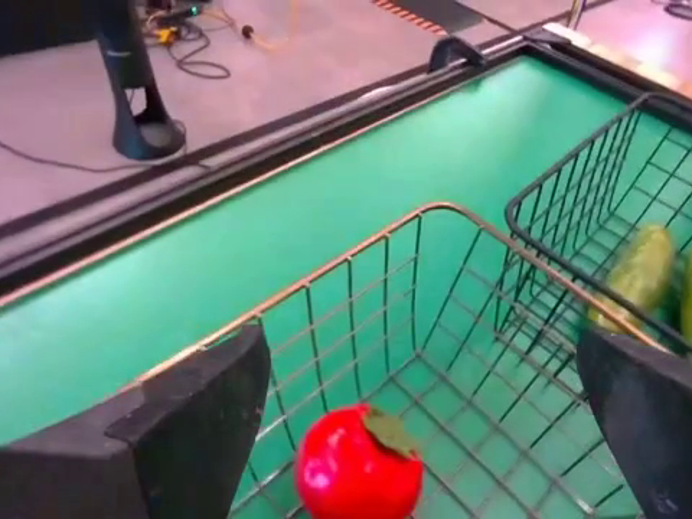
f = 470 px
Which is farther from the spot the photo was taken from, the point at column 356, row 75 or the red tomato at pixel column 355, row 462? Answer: the point at column 356, row 75
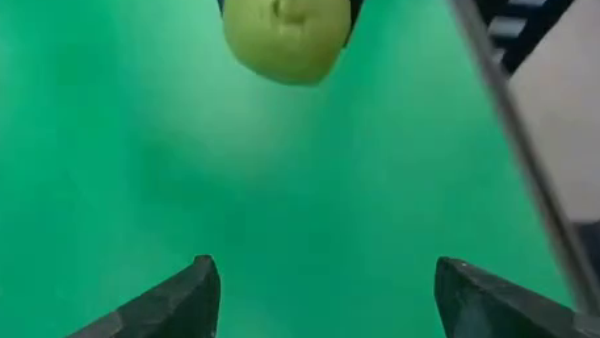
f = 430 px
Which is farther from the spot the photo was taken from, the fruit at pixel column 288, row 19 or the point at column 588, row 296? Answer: the point at column 588, row 296
